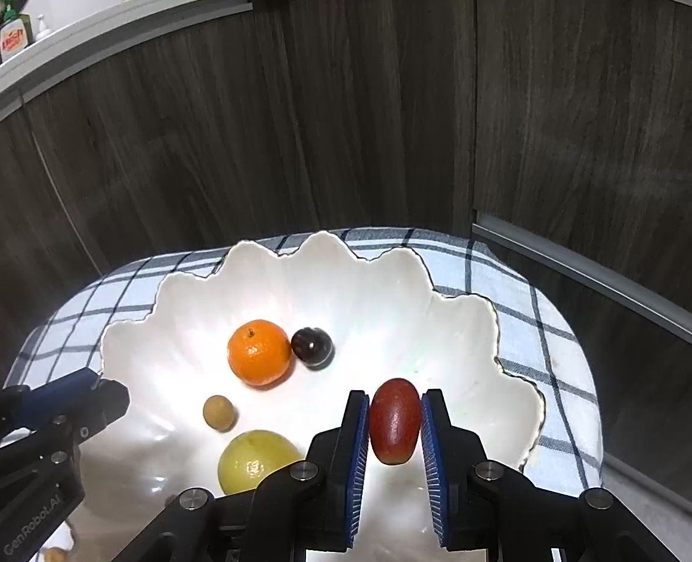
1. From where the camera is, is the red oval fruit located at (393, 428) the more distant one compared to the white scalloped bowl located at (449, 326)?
no
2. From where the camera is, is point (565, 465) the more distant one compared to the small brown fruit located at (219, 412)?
no
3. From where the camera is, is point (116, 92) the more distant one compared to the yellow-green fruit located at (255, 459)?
yes
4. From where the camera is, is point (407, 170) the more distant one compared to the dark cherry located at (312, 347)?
yes
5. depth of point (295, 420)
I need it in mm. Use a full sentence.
Relative to the camera, point (295, 420) sits at a depth of 224 millimeters.
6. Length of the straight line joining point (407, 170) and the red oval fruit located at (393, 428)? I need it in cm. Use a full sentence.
The real-world distance between point (407, 170) and the red oval fruit located at (393, 428) is approximately 46.0 centimeters.
